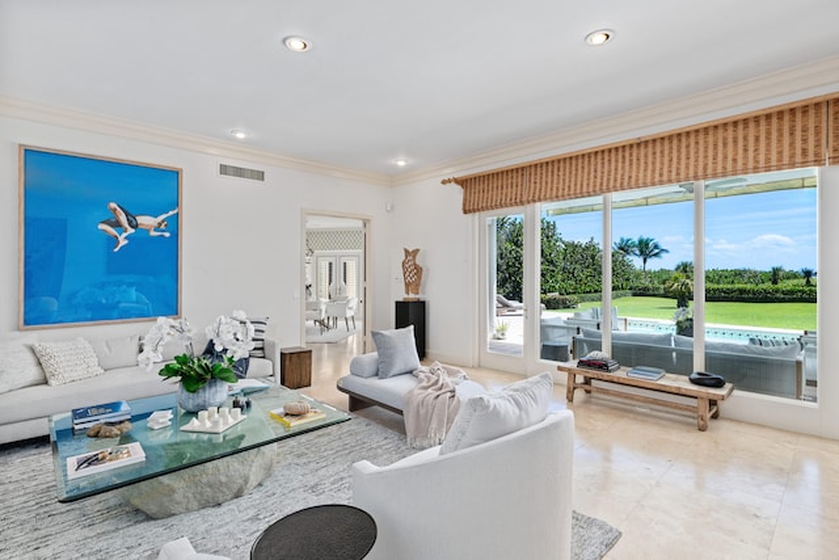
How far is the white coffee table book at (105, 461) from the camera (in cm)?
200.4
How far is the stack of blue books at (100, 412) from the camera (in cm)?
256.4
